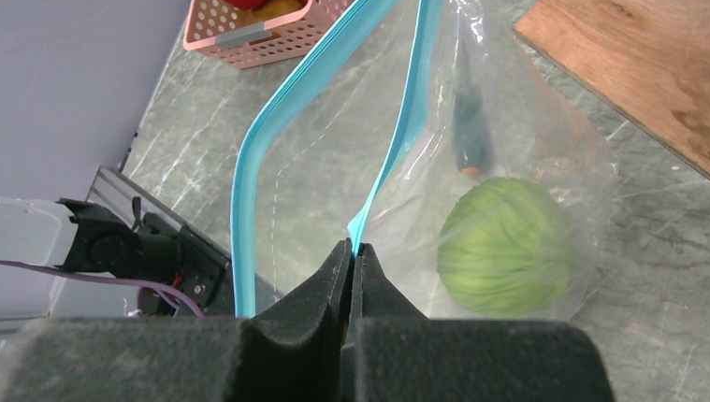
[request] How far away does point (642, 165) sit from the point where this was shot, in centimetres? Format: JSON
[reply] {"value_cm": 29.6}
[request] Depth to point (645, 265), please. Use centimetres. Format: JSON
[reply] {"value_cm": 28.3}
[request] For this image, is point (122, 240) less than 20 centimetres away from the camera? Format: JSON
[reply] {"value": false}
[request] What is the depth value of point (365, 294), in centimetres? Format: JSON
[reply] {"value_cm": 9.1}
